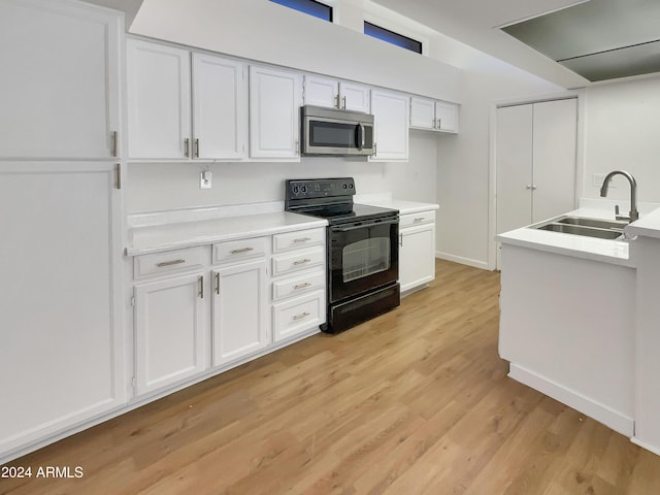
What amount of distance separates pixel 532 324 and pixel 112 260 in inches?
88.9

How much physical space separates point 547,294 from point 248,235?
176 cm

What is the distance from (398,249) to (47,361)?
2621 millimetres

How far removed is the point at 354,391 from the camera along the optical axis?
227 centimetres

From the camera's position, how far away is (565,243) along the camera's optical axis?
211 centimetres

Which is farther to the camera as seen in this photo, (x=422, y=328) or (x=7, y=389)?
(x=422, y=328)

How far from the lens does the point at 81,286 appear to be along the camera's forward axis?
5.81 feet

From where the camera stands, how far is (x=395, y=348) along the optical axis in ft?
9.20

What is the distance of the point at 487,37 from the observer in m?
2.39

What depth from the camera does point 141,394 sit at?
81.7 inches

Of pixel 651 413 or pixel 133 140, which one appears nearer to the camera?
pixel 651 413

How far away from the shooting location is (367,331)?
3086 millimetres

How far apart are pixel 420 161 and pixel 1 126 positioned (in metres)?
4.28

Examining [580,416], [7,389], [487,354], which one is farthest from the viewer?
[487,354]

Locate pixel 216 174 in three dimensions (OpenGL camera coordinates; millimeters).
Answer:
(-854, 545, -2928)

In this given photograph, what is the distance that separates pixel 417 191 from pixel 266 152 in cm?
262

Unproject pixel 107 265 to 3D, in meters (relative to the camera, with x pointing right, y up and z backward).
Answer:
(-1.05, -0.08, -1.84)

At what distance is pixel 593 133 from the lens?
12.2 feet

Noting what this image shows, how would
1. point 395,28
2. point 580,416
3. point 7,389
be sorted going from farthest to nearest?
1. point 395,28
2. point 580,416
3. point 7,389

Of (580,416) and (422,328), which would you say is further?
(422,328)

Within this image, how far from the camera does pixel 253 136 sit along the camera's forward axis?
2795mm

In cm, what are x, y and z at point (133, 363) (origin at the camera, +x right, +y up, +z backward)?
(-101, -60, -201)

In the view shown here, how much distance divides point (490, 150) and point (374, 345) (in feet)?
9.90
